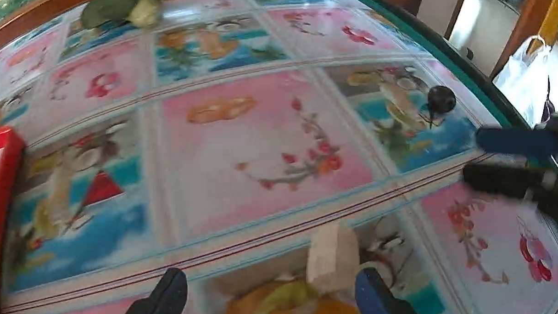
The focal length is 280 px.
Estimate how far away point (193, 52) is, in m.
0.247
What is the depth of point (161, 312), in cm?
8.3
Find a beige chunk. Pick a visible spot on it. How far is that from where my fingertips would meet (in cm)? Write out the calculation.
Where the fingertips would meet: pixel (269, 270), depth ≈ 13.1 cm
Beige chunk: pixel (333, 261), depth ≈ 12.6 cm
Ahead = object depth - fingertip depth = 12.6 - 13.1 = -0.5 cm
Right of the fingertips ≈ 3.0 cm
Down from the fingertips ≈ -0.5 cm
Distance = sqrt(ahead^2 + right^2 + down^2) = sqrt((-0.5)^2 + 3.0^2 + (-0.5)^2) = 3.1 cm
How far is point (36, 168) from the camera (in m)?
0.171
